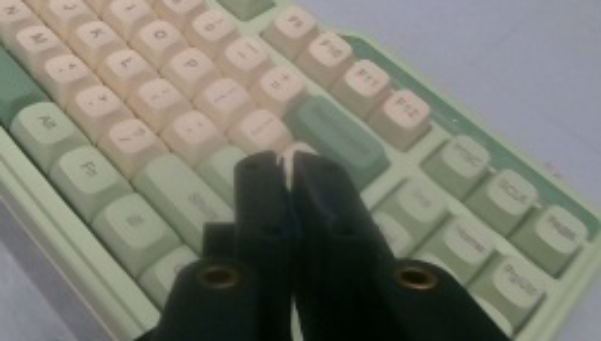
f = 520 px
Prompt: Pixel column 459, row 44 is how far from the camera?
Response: 29.8 centimeters or so.

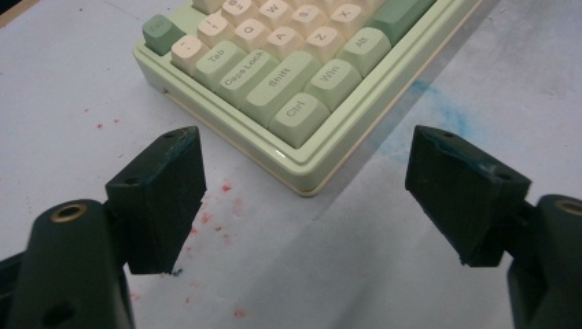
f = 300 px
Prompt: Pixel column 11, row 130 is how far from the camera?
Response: 21.3 centimeters or so.

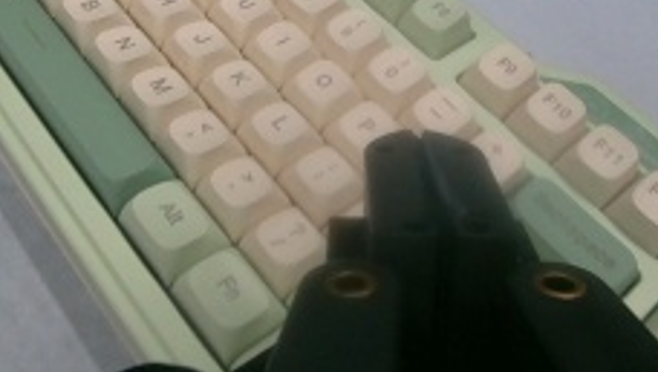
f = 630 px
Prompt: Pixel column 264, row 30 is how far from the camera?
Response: 18.9 centimeters or so.

